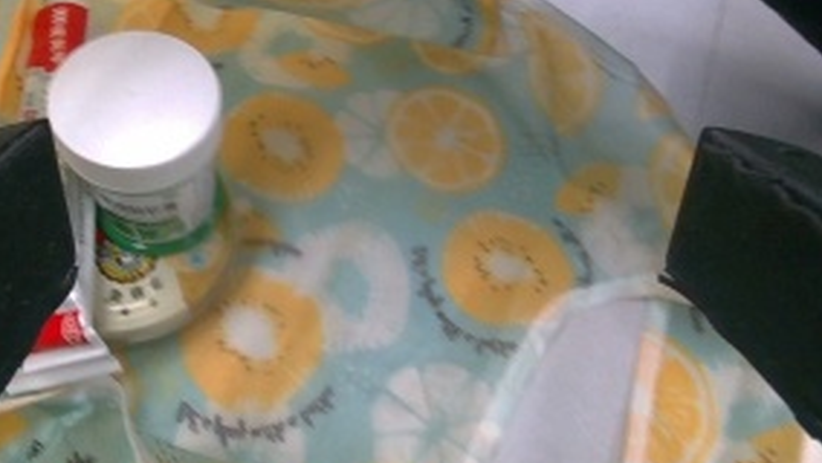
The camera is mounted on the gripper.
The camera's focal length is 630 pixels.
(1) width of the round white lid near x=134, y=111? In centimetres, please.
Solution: 4.0 cm
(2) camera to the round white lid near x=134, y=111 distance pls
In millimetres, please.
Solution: 151 mm
